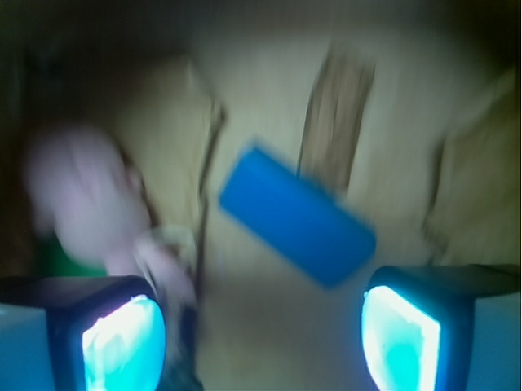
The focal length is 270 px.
[request] Splitting the image down the middle, would the right piece hold less or more of the pink plush toy at x=86, y=195 than the left piece?
[reply] less
[request] If the pink plush toy at x=86, y=195 tows the blue block at x=283, y=207 behind it, which way is the pair heading in the image, left or right?
[reply] left
